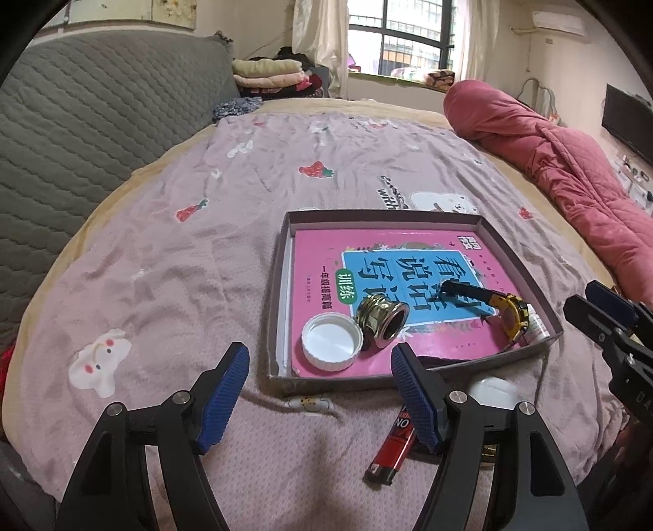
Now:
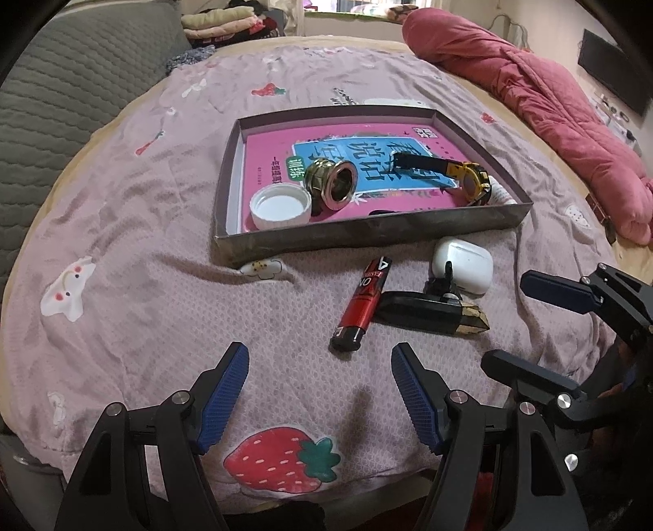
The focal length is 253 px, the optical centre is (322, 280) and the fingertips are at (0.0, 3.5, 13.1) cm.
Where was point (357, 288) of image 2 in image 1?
[394, 426]
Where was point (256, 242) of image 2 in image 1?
[307, 384]
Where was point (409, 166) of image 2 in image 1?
[454, 293]
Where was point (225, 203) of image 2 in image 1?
[275, 328]
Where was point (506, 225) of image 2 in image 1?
[535, 353]
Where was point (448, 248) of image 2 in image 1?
[480, 387]
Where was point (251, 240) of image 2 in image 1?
[303, 383]
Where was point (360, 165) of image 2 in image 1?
[408, 289]
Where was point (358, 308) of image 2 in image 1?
[393, 449]
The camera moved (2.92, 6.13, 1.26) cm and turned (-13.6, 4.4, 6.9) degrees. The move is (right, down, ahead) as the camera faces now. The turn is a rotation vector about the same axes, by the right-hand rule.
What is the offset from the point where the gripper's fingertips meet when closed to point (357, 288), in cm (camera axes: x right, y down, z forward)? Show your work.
In image 1: (394, 426)
Lens distortion: too large to triangulate
Estimated depth ≈ 18.5 cm
Right of the camera = (x − centre x) × depth / focal length = (357 − 322) × 18.5 / 253 = 2.6 cm
Down from the camera = (y − centre y) × depth / focal length = (288 − 280) × 18.5 / 253 = 0.6 cm
Offset = (right, down, depth) − fingertips = (2.6, 0.6, 18.5) − (0.0, 3.5, 13.1) = (2.6, -2.9, 5.4) cm
If I closed now, would that point be between the fingertips? no
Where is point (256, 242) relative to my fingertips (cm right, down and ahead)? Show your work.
In image 1: (307, 384)
Lens distortion: too large to triangulate
Estimated depth ≈ 17.2 cm
Right of the camera ≈ -4.7 cm
Down from the camera ≈ -2.7 cm
Offset = (right, down, depth) − fingertips = (-4.7, -2.7, 17.2) − (0.0, 3.5, 13.1) = (-4.7, -6.2, 4.1) cm
If I closed now, would that point be between the fingertips? no
